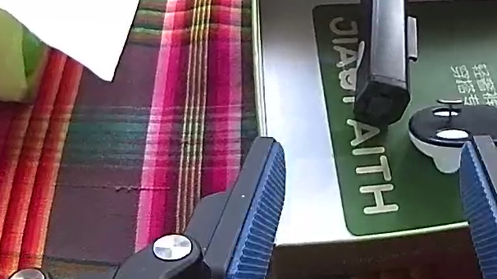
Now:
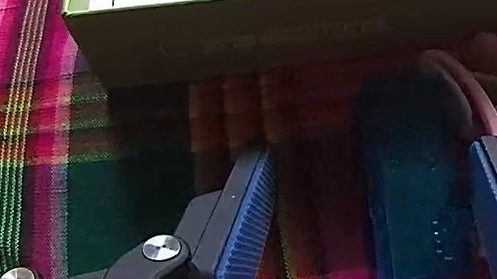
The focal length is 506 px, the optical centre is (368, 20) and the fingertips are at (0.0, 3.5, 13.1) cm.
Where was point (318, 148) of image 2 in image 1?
out of view
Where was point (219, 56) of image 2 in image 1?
[384, 262]
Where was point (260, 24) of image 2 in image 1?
[415, 246]
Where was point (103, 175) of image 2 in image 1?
out of view
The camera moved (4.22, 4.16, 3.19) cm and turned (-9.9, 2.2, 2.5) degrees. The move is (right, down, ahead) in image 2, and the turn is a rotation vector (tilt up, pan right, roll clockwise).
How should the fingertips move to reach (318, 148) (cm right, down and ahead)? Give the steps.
In image 1: out of view, so can't triangulate
Estimated depth ≈ 13.2 cm
Right of the camera = (x − centre x) × depth ÷ focal length = (318 − 368) × 13.2 ÷ 506 = -1.3 cm
Down from the camera = (y − centre y) × depth ÷ focal length = (148 − 20) × 13.2 ÷ 506 = 3.3 cm
Offset = (right, down, depth) − fingertips = (-1.3, 3.3, 13.2) − (0.0, 3.5, 13.1) = (-1.3, -0.2, 0.1) cm
If I closed now, would that point be between the fingertips? yes
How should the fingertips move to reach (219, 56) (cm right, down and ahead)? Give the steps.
In image 1: (384, 262)
Lens distortion: large, but it mostly cancels out here
Without the rotation = (384, 262) rotated by (9.9, -2.2, -2.5) degrees = (372, 161)
Parallax in x = 372 − 219 = 153 px
Pixels from centre = 372 − 368 = 4 px
Depth = (focal length × move right − pixels from centre × move ahead) ÷ parallax = (506 × 4.22 − 4 × 3.19) ÷ 153 = (2135.32 − 12.76) ÷ 153 = 2122.56 ÷ 153 = 13.9 cm
Right of the camera = (x − centre x) × depth ÷ focal length = (219 − 368) × 13.9 ÷ 506 = -4.1 cm
Down from the camera = (y − centre y) × depth ÷ focal length = (56 − 20) × 13.9 ÷ 506 = 1.0 cm
Offset = (right, down, depth) − fingertips = (-4.1, 1.0, 13.9) − (0.0, 3.5, 13.1) = (-4.1, -2.5, 0.8) cm
If I closed now, would that point be between the fingertips? no
